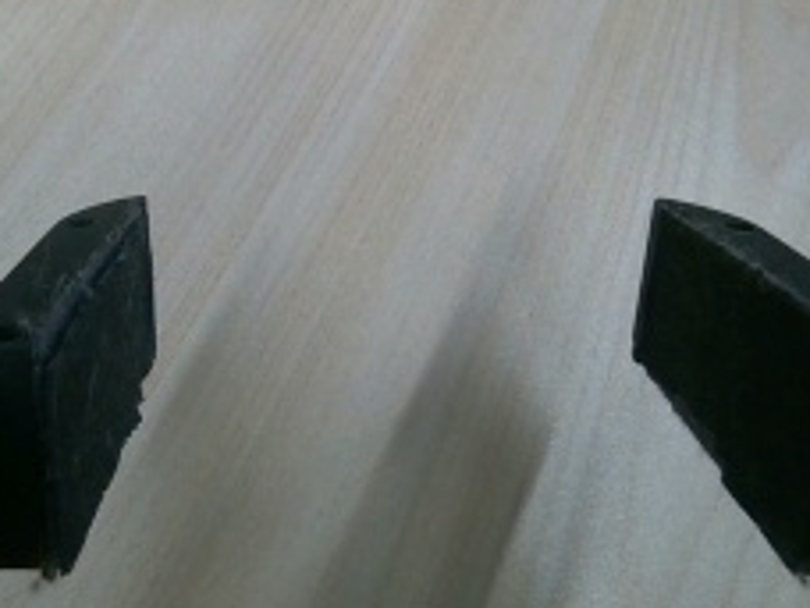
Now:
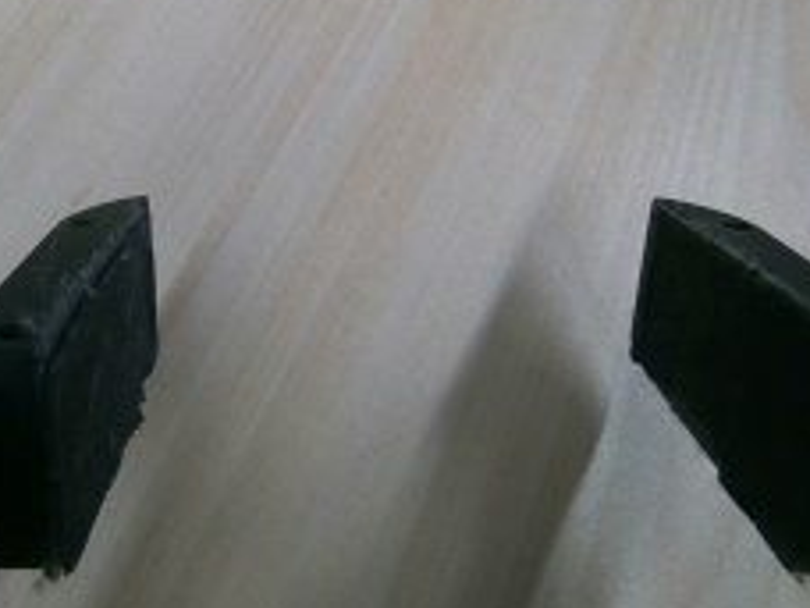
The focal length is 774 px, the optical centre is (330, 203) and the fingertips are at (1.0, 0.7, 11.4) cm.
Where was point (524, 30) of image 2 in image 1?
[495, 88]
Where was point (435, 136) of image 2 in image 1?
[411, 189]
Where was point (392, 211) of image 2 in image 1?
[372, 256]
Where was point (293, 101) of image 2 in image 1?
[281, 155]
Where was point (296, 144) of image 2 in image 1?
[284, 195]
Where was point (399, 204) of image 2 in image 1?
[379, 250]
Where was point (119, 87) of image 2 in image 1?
[120, 143]
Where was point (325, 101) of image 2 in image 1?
[311, 155]
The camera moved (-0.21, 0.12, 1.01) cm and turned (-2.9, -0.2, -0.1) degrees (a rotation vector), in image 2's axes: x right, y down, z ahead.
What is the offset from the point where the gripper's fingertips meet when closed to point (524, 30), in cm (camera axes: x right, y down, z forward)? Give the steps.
Same point in image 1: (495, 88)
Lens distortion: small
With the camera's turn undone = (495, 88) rotated by (2.9, 0.2, 0.1) degrees = (500, 48)
Disparity in x = 500 − 524 = -24 px
Pixels from centre = 500 − 330 = 170 px
Depth = (focal length × move right − pixels from centre × move ahead) ÷ disparity = (774 × (-0.21) − 170 × 1.01) ÷ (-24) = (-162.54 − 171.7) ÷ (-24) = -334.24 ÷ (-24) = 13.9 cm
Right of the camera = (x − centre x) × depth ÷ focal length = (524 − 330) × 13.9 ÷ 774 = 3.5 cm
Down from the camera = (y − centre y) × depth ÷ focal length = (30 − 203) × 13.9 ÷ 774 = -3.1 cm
From the fingertips = (right, down, depth) − fingertips = (3.5, -3.1, 13.9) − (1.0, 0.7, 11.4) = (2.5, -3.8, 2.5) cm
If I closed now, would that point be between the fingertips? no
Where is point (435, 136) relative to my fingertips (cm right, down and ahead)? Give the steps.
Same point in image 1: (411, 189)
Lens distortion: small
With the camera's turn undone = (411, 189) rotated by (2.9, 0.2, 0.1) degrees = (414, 150)
Disparity in x = 414 − 435 = -21 px
Pixels from centre = 414 − 330 = 84 px
Depth = (focal length × move right − pixels from centre × move ahead) ÷ disparity = (774 × (-0.21) − 84 × 1.01) ÷ (-21) = (-162.54 − 84.84) ÷ (-21) = -247.38 ÷ (-21) = 11.8 cm
Right of the camera = (x − centre x) × depth ÷ focal length = (435 − 330) × 11.8 ÷ 774 = 1.6 cm
Down from the camera = (y − centre y) × depth ÷ focal length = (136 − 203) × 11.8 ÷ 774 = -1.0 cm
From the fingertips = (right, down, depth) − fingertips = (1.6, -1.0, 11.8) − (1.0, 0.7, 11.4) = (0.6, -1.7, 0.4) cm
If I closed now, would that point be between the fingertips? maybe
